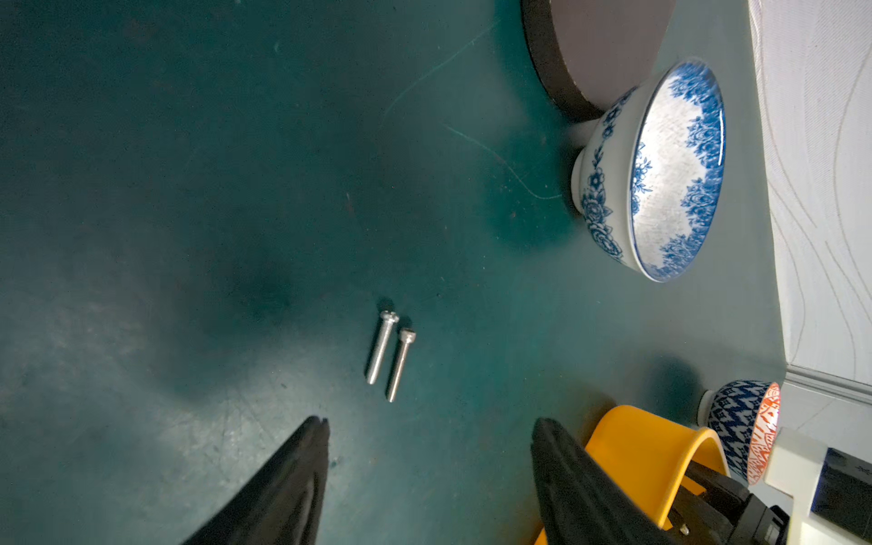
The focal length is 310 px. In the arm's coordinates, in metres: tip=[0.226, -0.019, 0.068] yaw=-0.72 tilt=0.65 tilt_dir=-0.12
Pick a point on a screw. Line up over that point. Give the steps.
Screw: pixel (407, 335)
Going straight down, the gripper lands at: (369, 367)
Error right in the image ≈ 0.019 m
Error up in the image ≈ 0.011 m
Image right, in the arm's axes = (cos(yaw), sin(yaw)) = (cos(-0.72), sin(-0.72)) = (0.752, -0.659)
Image up, in the arm's axes = (-sin(yaw), cos(yaw)) = (0.659, 0.752)
Move = error right × image right + error up × image up = 0.019 × (0.752, -0.659) + 0.011 × (0.659, 0.752) = (0.022, -0.004) m
New position = tip + move = (0.226, -0.019) + (0.022, -0.004) = (0.248, -0.023) m
Length of the move = √(0.022² + (-0.004)²) = 0.022 m
Lined up already (within 0.02 m)? 0.022 ≥ 0.02, so no
